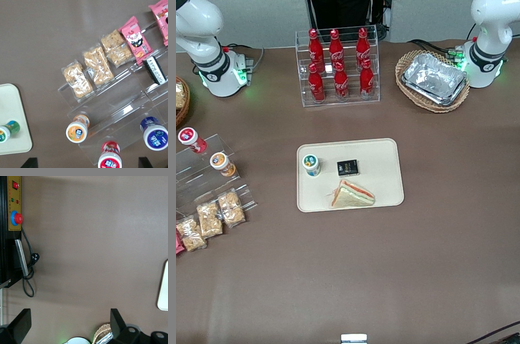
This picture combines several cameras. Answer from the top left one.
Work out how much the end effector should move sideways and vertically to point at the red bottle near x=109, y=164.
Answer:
right 29 mm, down 124 mm
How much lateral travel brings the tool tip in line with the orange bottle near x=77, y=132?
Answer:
left 52 mm
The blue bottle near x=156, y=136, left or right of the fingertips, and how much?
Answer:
right 129 mm
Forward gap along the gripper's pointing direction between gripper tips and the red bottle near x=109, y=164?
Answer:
~224 mm
